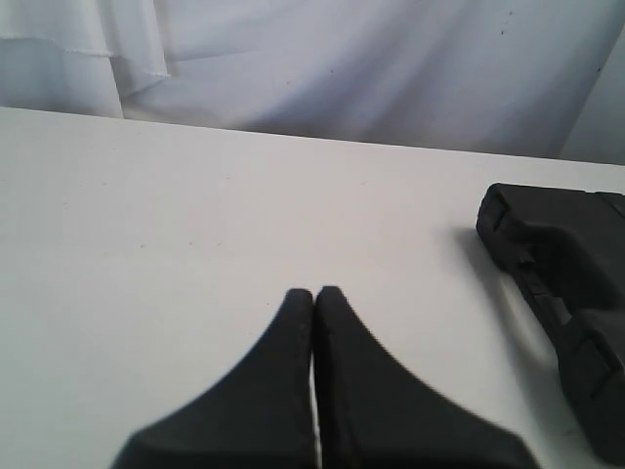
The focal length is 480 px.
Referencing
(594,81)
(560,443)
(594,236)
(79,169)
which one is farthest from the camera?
(594,81)

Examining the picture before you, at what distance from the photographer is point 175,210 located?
1.632 ft

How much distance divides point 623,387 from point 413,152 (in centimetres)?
43.8

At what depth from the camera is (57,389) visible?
0.308 m

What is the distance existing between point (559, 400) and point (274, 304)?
0.699ft

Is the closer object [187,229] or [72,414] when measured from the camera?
[72,414]

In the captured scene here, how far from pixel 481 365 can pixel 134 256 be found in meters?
0.299

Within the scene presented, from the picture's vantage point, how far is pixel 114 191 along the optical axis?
1.703ft

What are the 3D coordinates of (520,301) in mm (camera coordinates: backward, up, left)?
(-416, -76, -180)

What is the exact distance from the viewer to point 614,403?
10.98 inches

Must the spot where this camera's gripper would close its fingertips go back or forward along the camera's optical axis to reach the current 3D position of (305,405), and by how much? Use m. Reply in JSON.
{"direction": "back", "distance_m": 0.053}

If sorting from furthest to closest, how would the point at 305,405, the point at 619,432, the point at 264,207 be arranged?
the point at 264,207 > the point at 619,432 > the point at 305,405

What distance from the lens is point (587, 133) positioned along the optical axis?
0.876 meters

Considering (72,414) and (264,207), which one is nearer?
(72,414)

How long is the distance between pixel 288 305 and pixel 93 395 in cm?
25.7

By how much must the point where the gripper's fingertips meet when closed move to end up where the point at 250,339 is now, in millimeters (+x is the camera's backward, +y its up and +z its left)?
(-234, -61, 46)

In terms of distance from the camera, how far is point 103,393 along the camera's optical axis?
0.308 m

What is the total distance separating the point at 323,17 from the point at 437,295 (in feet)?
1.730

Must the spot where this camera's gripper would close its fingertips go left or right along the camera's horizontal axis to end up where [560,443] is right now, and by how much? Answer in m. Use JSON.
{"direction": "right", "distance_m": 0.154}

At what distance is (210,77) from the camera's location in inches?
32.35

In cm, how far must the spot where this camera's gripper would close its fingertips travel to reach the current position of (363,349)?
3.6

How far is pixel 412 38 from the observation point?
2.600 ft

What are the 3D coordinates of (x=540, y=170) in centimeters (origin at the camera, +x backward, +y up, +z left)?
(-65.3, 5.7, -30.9)

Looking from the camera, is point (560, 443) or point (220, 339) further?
point (220, 339)

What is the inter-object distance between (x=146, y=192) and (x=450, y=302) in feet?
1.087

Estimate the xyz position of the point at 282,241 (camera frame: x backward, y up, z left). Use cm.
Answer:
(-46.3, -2.8, 2.7)

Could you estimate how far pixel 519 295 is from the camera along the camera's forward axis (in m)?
0.423
